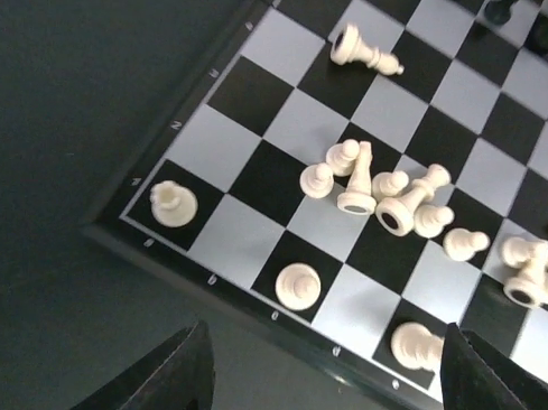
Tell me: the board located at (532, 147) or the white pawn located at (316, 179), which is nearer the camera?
the white pawn
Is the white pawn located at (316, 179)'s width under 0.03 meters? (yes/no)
yes
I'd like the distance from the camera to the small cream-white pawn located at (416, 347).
approximately 0.190 meters
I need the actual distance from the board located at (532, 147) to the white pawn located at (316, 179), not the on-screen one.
approximately 0.124 meters
